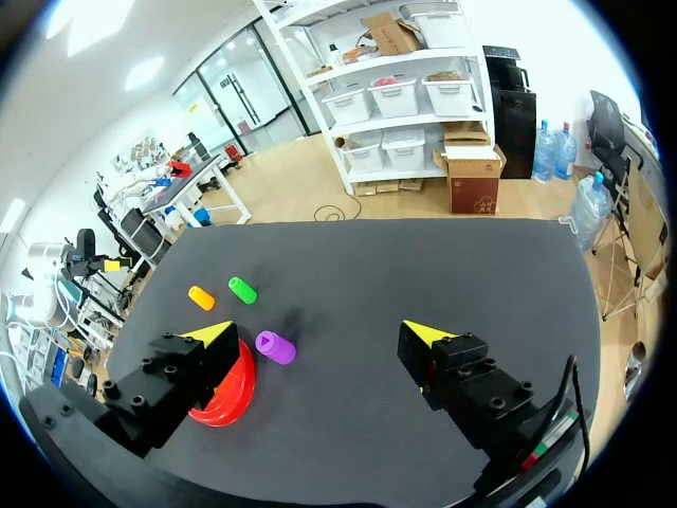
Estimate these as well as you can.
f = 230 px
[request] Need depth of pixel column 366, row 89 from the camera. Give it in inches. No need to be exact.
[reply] 47 in
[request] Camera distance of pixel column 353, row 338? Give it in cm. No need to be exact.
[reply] 28 cm
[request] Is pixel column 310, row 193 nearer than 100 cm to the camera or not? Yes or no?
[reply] no
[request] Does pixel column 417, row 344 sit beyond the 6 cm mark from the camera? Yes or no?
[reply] yes
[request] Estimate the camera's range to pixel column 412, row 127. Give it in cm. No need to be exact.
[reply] 146 cm
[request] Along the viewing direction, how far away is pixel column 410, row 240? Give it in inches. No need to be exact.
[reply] 14 in
